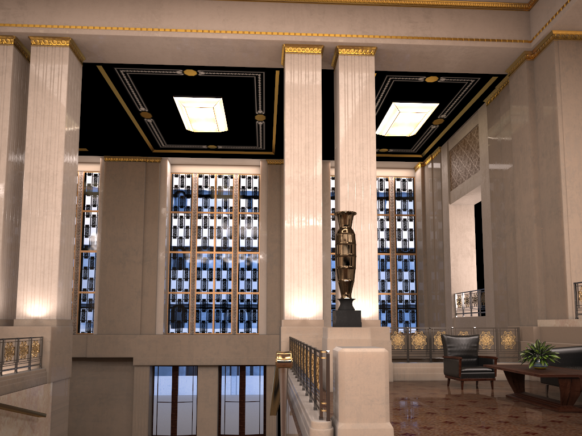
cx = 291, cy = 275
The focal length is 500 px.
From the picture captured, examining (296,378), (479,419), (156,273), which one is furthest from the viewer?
(156,273)

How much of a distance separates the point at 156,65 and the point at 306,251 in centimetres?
511

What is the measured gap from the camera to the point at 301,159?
9.43 m

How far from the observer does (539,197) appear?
9588 mm

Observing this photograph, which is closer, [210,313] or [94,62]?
[94,62]

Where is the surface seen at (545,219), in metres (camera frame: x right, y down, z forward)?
(4.78, -1.05, 9.41)

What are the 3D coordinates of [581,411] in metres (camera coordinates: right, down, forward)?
(3.31, 1.56, 5.72)

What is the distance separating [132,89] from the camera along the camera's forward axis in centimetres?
1180

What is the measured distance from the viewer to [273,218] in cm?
1612

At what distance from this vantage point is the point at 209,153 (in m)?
16.0

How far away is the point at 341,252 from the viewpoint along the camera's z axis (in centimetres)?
787

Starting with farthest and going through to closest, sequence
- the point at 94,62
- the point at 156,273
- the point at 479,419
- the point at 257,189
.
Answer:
the point at 257,189 > the point at 156,273 > the point at 94,62 > the point at 479,419

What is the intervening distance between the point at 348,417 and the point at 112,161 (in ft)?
47.4

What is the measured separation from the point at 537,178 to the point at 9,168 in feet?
32.6

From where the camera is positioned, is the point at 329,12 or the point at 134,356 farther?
the point at 134,356

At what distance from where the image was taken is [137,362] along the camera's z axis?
15.1 metres

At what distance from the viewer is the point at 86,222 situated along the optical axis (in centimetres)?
1641

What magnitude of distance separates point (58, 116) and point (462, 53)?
309 inches

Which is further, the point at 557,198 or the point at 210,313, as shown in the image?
the point at 210,313

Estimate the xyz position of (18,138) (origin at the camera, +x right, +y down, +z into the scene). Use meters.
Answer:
(-5.21, -2.63, 9.58)

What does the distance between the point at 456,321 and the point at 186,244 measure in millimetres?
8757

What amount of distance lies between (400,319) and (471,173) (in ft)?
18.4

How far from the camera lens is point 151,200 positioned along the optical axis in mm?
15983
